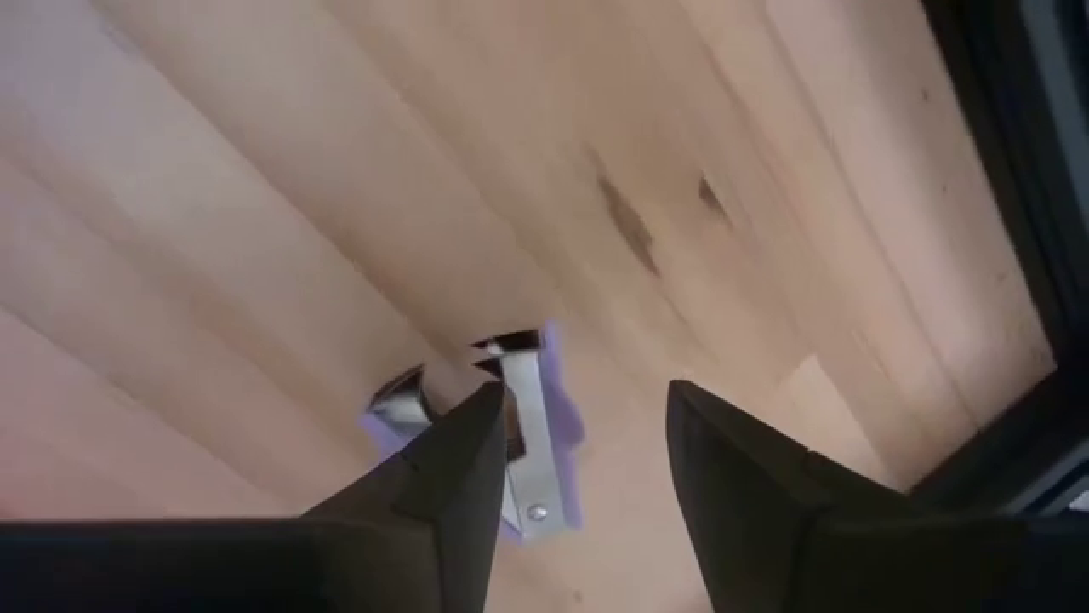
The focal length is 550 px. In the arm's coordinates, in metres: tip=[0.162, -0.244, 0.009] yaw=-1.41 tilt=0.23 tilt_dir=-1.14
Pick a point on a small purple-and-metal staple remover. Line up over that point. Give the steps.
Small purple-and-metal staple remover: pixel (519, 428)
Spot straight below the gripper: (563, 361)
Gap right in the picture ≈ -0.014 m
Gap up in the picture ≈ -0.007 m
Picture right, in the arm's axes = (cos(yaw), sin(yaw)) = (cos(-1.41), sin(-1.41)) = (0.160, -0.987)
Picture up, in the arm's axes = (-sin(yaw), cos(yaw)) = (0.987, 0.160)
Move = gap right × picture right + gap up × picture up = -0.014 × (0.160, -0.987) + (-0.007) × (0.987, 0.160) = (-0.009, 0.013) m
Goal = tip + move = (0.162, -0.244) + (-0.009, 0.013) = (0.153, -0.231) m
Length of the move = √((-0.009)² + 0.013²) = 0.016 m
Lined up before moving (within 0.02 m)? 0.016 < 0.02, so yes
